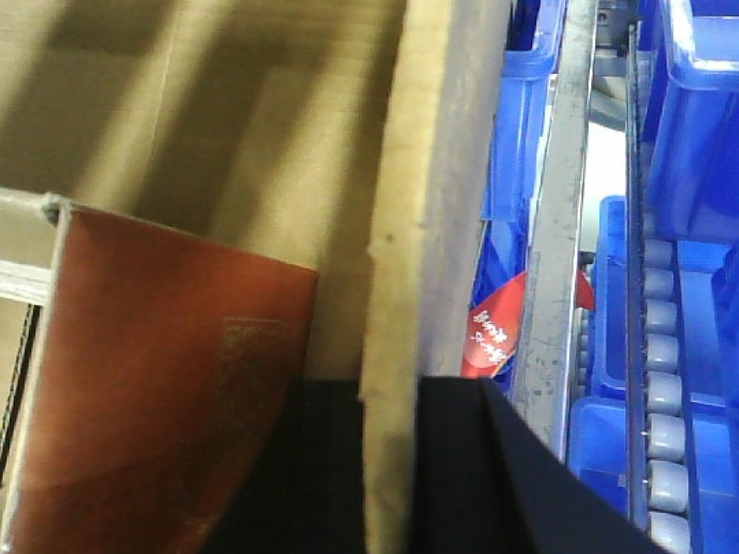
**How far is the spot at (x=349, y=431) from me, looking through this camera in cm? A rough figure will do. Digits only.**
9

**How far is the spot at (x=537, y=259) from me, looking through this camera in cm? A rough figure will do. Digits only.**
52

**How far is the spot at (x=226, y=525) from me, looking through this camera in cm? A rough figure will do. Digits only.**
8

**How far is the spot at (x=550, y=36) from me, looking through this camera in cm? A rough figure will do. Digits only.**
52

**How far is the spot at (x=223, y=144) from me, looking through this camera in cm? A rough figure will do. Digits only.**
30

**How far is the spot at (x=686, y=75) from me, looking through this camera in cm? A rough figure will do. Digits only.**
43

